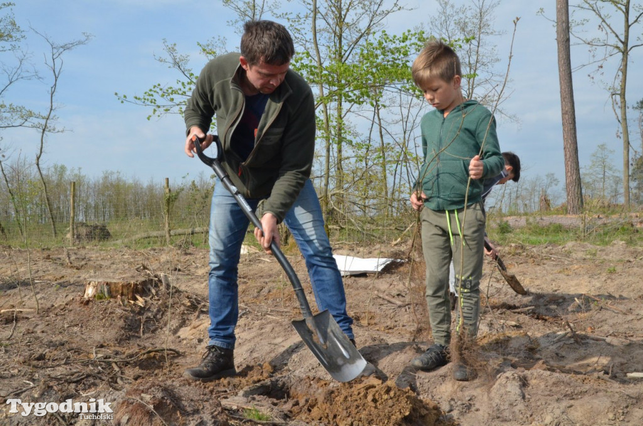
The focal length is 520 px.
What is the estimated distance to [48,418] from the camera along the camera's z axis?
229cm

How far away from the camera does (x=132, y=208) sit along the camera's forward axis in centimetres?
1251

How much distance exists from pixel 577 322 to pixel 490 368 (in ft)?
8.24

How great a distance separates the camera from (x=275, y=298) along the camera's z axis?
5.57 metres

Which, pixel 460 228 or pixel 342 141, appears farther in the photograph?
pixel 342 141

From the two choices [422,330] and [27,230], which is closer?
[422,330]

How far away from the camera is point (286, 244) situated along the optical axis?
31.5 ft

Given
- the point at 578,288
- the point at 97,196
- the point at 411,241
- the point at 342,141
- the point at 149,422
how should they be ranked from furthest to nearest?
the point at 97,196
the point at 342,141
the point at 578,288
the point at 411,241
the point at 149,422

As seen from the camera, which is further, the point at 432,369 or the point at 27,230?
the point at 27,230

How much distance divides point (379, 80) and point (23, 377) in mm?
8361

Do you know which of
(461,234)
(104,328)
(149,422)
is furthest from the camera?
(104,328)

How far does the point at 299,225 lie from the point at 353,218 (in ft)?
19.7

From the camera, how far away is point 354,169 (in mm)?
8727

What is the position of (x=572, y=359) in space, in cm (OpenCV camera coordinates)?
(173, 101, 359)

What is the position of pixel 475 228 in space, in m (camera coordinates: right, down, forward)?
(0.82, 0.08, 2.80)

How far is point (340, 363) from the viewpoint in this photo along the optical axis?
266 cm

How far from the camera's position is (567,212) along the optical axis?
13273mm

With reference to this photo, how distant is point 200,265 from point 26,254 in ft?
11.0

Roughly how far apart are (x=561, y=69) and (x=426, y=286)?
39.8ft

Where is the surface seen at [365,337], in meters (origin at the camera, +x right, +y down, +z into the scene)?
(0.29, 0.82, 3.46)

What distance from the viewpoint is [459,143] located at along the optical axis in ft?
9.42

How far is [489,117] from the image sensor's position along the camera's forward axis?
2.83 metres

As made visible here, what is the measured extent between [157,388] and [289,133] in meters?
1.47
